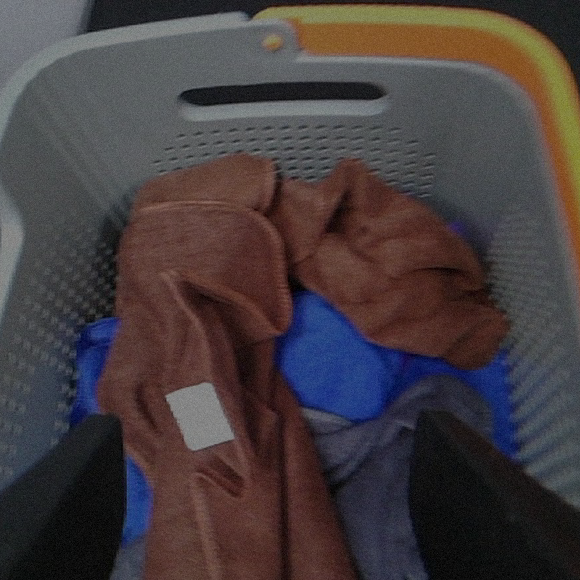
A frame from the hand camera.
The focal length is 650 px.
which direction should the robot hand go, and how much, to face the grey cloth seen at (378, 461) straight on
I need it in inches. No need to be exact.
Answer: right 2, down 5
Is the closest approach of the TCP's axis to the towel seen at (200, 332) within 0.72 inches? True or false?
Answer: False.
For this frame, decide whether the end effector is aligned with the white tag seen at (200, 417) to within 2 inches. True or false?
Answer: False.
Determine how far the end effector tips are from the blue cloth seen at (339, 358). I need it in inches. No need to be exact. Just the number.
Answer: 10
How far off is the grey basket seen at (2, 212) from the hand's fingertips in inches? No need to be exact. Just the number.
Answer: 9
